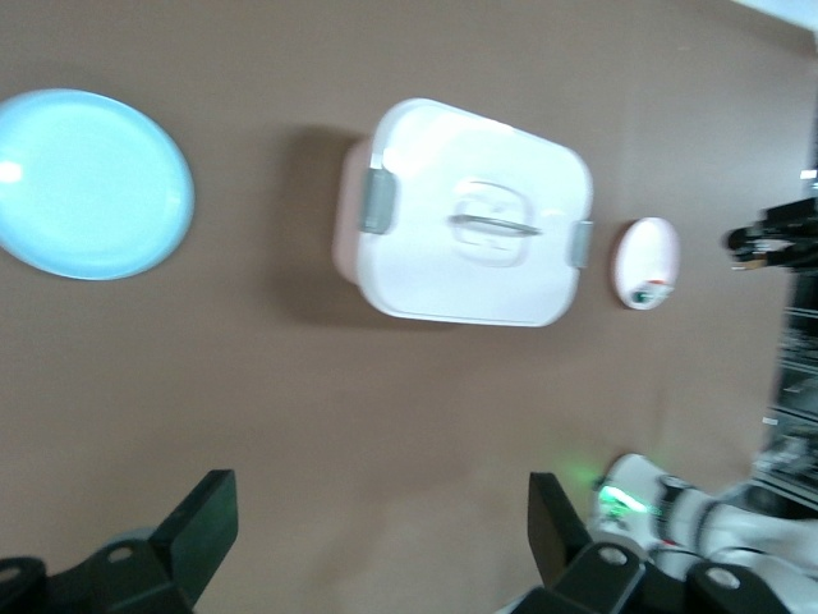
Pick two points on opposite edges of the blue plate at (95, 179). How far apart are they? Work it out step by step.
Real span ≈ 18.5 cm
Edge pixels: (96, 95), (96, 279)
Span in the image = 279 − 95 = 184 px
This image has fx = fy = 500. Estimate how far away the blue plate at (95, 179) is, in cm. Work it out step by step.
Distance from the camera = focal length × real span / span in the image = 500 × 18.5 / 184 = 50.3 cm
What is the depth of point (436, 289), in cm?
57.0
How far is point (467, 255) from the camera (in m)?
0.59
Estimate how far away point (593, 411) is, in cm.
100.5
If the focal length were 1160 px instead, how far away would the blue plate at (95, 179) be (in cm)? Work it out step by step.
Distance from the camera = focal length × real span / span in the image = 1160 × 18.5 / 184 = 116.6 cm
